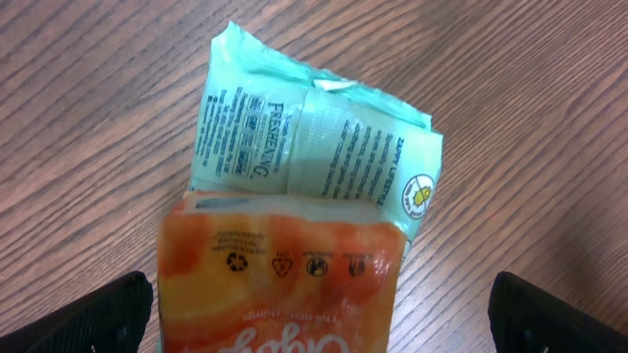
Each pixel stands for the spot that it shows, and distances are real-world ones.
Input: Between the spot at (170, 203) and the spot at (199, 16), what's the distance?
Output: ~10.9 centimeters
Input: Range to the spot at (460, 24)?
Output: ~20.4 centimeters
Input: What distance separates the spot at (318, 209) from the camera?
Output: ~7.9 centimeters
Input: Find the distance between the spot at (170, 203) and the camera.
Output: ~18.9 centimeters
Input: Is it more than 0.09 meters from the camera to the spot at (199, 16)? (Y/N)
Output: Y
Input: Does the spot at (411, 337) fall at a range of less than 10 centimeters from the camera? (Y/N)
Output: N
